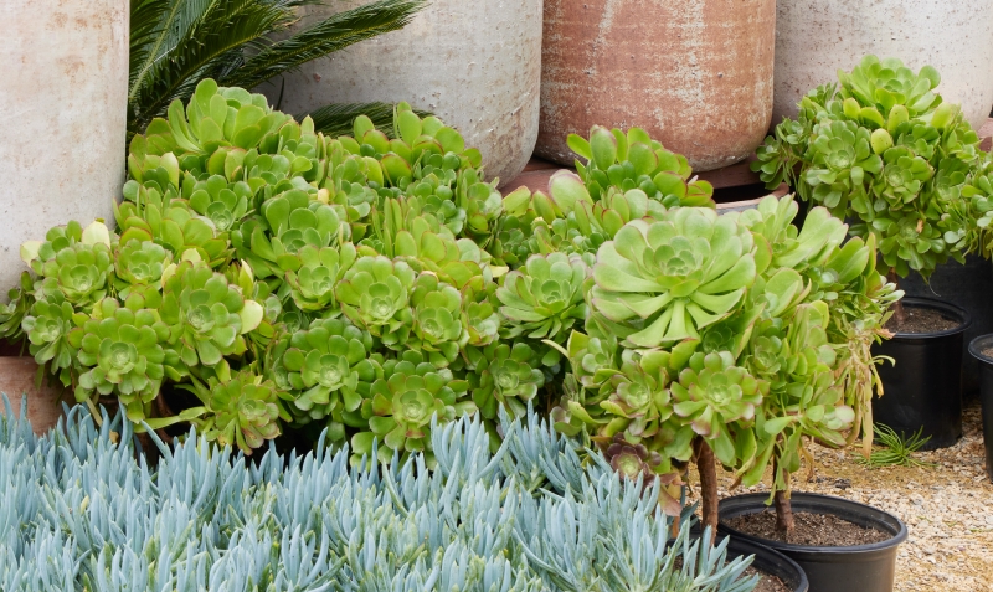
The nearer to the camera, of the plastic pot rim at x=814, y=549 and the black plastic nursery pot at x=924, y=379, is the plastic pot rim.
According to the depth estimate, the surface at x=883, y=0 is 3.23 m from the camera.
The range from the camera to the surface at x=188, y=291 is 1.99 m.
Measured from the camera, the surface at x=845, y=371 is 2.01 m away.
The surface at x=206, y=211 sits 2.13 m from the camera.
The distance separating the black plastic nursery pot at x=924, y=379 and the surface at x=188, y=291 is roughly 1.82 m.
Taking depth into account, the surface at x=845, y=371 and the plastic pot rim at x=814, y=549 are 0.35 m apart.
